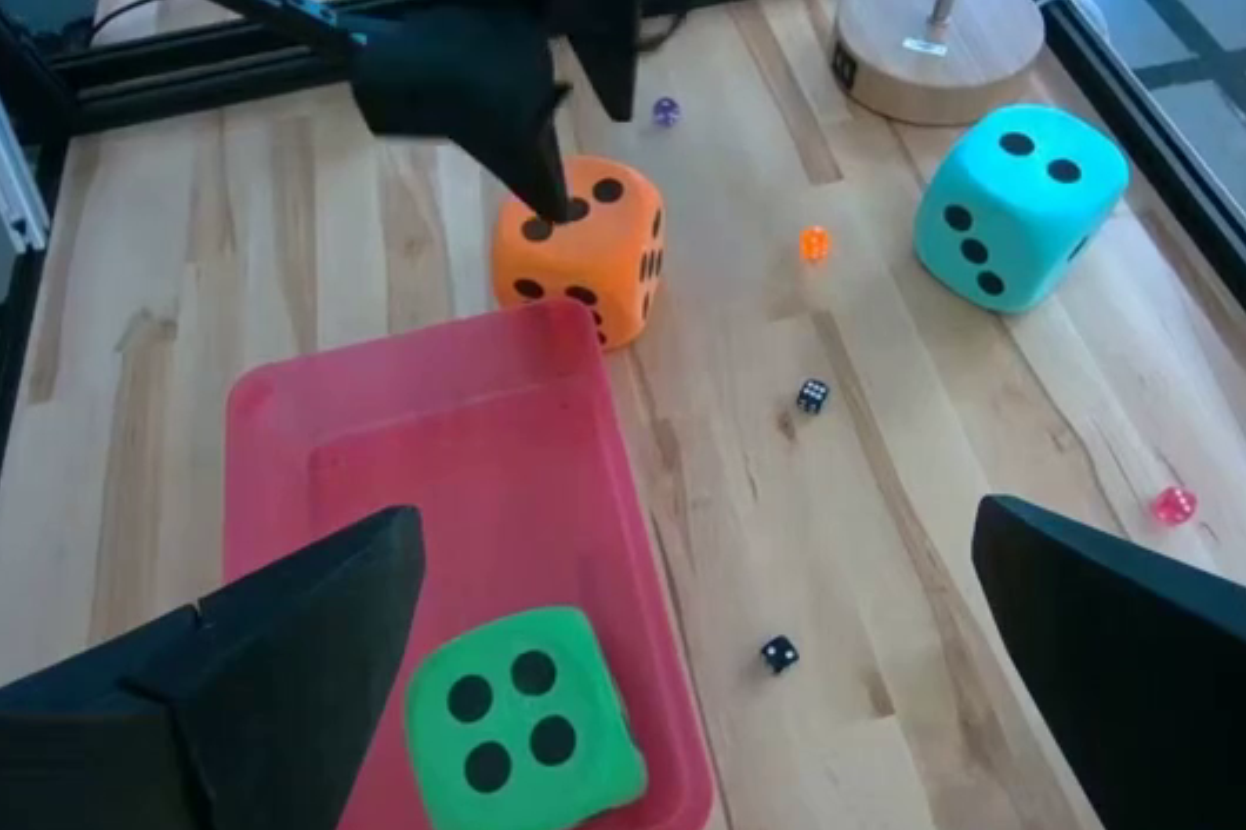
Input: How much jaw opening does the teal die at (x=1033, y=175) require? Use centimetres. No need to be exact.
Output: about 8 centimetres
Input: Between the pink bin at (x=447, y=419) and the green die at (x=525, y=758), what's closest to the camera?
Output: the green die
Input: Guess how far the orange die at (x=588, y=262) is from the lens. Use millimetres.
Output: about 388 millimetres
